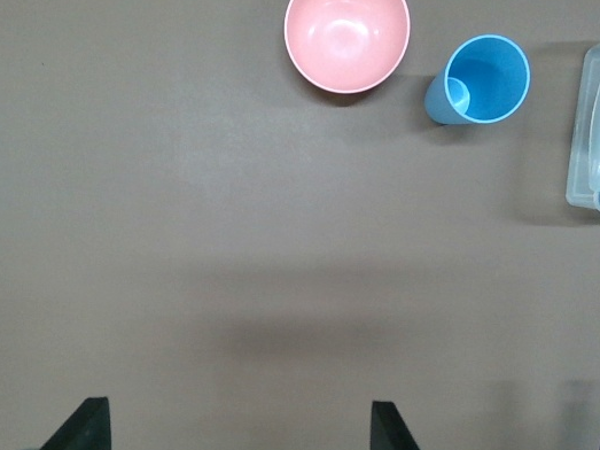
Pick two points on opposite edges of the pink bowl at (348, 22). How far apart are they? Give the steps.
True size ≈ 13.5 cm
Edge pixels: (285, 32), (408, 32)
Apparent size = 408 − 285 = 123 px
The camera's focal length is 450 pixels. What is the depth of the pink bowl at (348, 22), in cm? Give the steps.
Depth = focal length × true size / apparent size = 450 × 13.5 / 123 = 49.4 cm
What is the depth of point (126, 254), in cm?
56.4
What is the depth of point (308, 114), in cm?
53.8
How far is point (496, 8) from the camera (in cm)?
51.9
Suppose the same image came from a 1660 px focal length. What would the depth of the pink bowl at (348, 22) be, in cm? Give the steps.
Depth = focal length × true size / apparent size = 1660 × 13.5 / 123 = 182.2 cm
